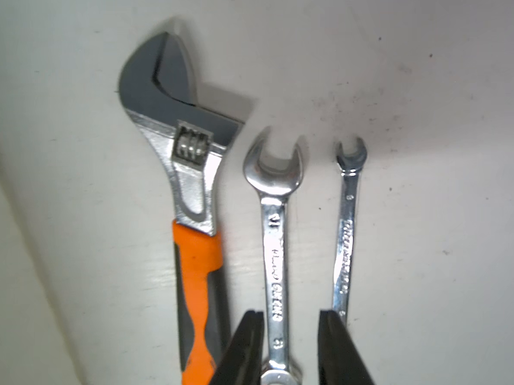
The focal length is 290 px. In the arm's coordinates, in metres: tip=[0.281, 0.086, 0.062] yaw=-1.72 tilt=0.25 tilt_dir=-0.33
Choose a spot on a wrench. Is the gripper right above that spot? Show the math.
Wrench: pixel (274, 239)
Spot straight below the gripper: (280, 239)
Gap right in the picture ≈ -0.003 m
Gap up in the picture ≈ 0.001 m
Picture right, in the arm's axes = (cos(yaw), sin(yaw)) = (cos(-1.72), sin(-1.72)) = (-0.149, -0.989)
Picture up, in the arm's axes = (-sin(yaw), cos(yaw)) = (0.989, -0.149)
Move = gap right × picture right + gap up × picture up = -0.003 × (-0.149, -0.989) + 0.001 × (0.989, -0.149) = (0.001, 0.003) m
Target = tip + move = (0.281, 0.086) + (0.001, 0.003) = (0.282, 0.089) m
Distance to move = √(0.001² + 0.003²) = 0.003 m
Lined up (within 0.02 m)? 0.003 < 0.02, so yes
